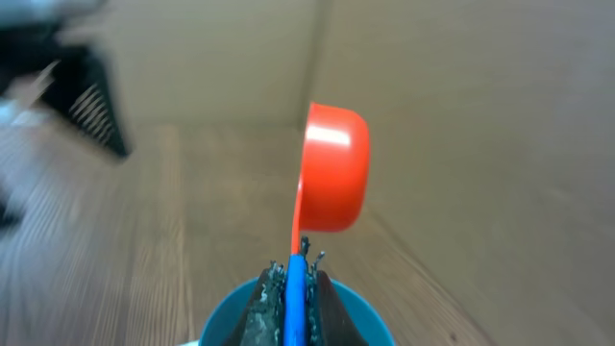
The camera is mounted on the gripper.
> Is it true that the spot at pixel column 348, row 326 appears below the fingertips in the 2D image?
yes
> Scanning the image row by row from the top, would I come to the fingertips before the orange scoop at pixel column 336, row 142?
no
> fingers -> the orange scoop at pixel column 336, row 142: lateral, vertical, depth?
right: 1.3 centimetres, then up: 2.7 centimetres, then forward: 5.4 centimetres
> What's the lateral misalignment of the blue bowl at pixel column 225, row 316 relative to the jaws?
left: 7.7 centimetres
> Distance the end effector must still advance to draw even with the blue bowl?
approx. 13.9 centimetres
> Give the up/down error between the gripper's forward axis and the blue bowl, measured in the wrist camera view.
down: 17.7 centimetres
